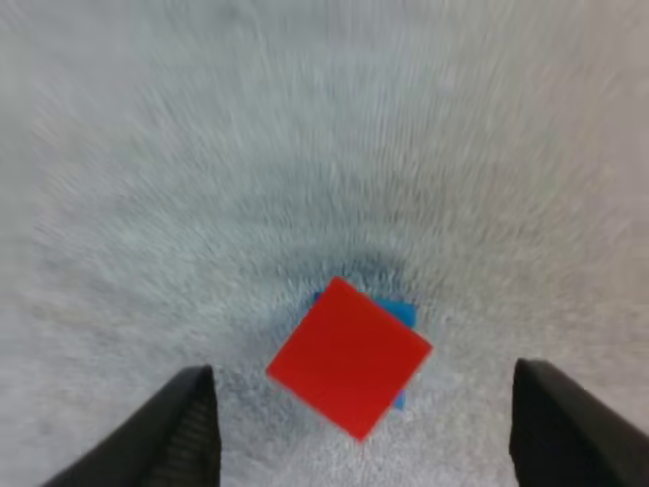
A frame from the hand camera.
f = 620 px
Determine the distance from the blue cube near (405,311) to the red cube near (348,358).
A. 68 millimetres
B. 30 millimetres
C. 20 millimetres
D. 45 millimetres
D
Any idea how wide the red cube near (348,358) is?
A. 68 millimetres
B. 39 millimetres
B
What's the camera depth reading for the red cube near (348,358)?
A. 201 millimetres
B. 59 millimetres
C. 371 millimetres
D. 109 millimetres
A
